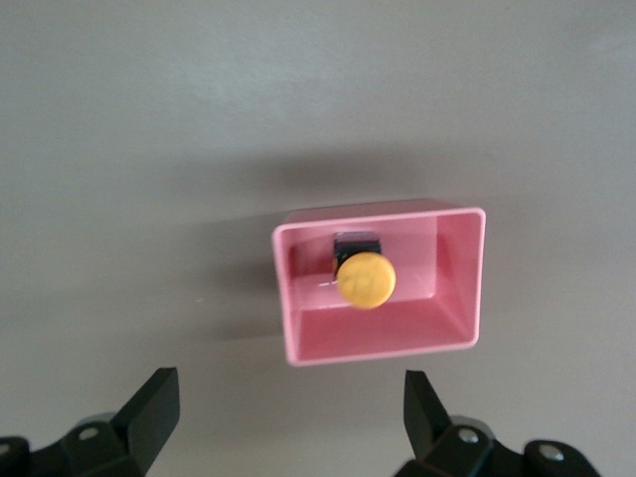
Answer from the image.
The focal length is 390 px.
For avoiding the yellow button near (365,278), which lateral direction is correct for the gripper?
Left.
left or right: which way should the pink bin near (431,238) move to be centred horizontally in the shot?
Left.
gripper goes 20 cm forward, fingertips past the yellow button near (365,278)?
Yes.
